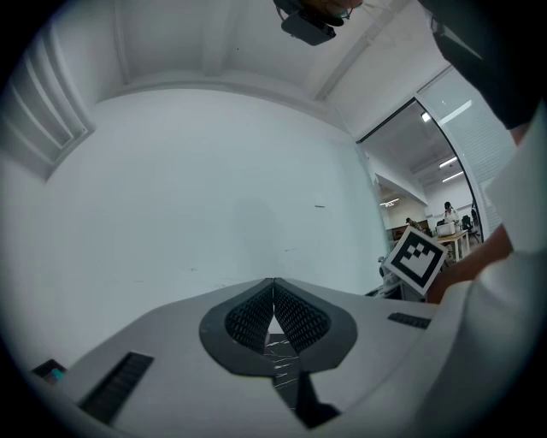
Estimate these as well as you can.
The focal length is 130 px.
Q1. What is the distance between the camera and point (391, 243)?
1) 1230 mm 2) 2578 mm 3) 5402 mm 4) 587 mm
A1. 1) 1230 mm

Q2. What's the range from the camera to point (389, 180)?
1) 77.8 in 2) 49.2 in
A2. 1) 77.8 in

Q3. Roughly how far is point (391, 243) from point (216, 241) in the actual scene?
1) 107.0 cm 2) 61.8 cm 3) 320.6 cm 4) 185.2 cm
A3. 4) 185.2 cm

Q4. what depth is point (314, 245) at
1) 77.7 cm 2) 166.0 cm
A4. 1) 77.7 cm

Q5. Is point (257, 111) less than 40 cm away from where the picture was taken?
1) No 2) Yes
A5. 1) No

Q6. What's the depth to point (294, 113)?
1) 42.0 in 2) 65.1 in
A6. 1) 42.0 in

